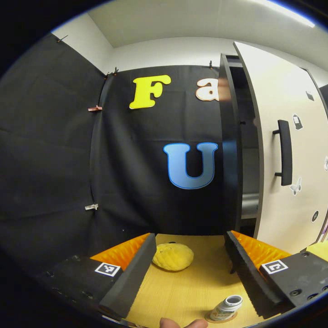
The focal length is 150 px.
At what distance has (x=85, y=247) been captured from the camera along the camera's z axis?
696 millimetres

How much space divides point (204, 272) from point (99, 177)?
0.882 metres

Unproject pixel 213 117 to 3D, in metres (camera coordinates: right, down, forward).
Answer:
(0.311, -0.348, 0.861)

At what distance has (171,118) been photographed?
2.937ft

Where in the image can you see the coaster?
(213,318)

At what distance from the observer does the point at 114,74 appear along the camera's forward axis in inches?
36.94

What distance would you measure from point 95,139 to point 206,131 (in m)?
0.746

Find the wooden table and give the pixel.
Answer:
(189, 291)

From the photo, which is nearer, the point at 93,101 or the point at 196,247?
the point at 196,247

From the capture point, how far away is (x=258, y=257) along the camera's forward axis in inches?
2.75

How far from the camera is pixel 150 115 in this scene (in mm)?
910

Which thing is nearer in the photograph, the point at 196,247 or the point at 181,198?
the point at 196,247

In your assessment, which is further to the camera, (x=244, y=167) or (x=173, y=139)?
(x=173, y=139)

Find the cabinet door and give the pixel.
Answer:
[289, 150]

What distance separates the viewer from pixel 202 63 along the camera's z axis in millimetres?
896

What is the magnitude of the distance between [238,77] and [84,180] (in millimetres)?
1064

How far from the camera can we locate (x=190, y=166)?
2.851 feet

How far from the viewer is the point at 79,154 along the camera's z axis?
0.803 meters

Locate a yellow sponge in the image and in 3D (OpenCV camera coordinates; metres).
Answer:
[173,256], at (0.018, 0.433, 0.487)

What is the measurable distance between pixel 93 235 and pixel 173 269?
0.636 meters

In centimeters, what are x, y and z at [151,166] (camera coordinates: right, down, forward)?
(-7.9, 1.4, 90.7)
